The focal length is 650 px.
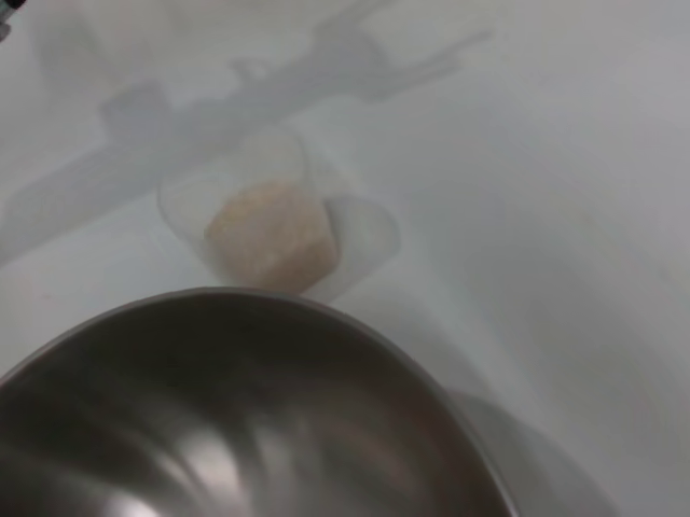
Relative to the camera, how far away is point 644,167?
13.33 inches

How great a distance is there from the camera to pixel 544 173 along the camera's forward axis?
1.146ft

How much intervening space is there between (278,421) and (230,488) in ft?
0.12

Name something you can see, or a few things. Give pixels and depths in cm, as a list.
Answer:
- grain cup (252,205): 31.0 cm

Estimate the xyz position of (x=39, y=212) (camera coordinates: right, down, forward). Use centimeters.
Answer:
(-19.5, -3.0, 41.1)

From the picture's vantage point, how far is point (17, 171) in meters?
0.44

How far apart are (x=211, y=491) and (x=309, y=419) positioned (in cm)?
5.3

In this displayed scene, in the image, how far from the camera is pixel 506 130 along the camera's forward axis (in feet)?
1.22

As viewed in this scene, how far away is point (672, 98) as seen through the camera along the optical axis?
361mm

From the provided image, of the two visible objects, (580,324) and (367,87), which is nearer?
(580,324)

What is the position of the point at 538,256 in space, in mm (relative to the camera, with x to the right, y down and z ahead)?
(92, -2, 322)

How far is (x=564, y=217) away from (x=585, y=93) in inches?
3.52

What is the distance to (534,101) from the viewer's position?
1.244 ft

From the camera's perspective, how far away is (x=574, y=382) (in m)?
0.28

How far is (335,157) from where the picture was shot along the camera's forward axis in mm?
387

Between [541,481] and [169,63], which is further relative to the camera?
[169,63]

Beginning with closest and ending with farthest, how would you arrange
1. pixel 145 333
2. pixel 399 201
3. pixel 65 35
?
1. pixel 145 333
2. pixel 399 201
3. pixel 65 35

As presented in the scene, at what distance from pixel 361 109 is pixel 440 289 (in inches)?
5.53
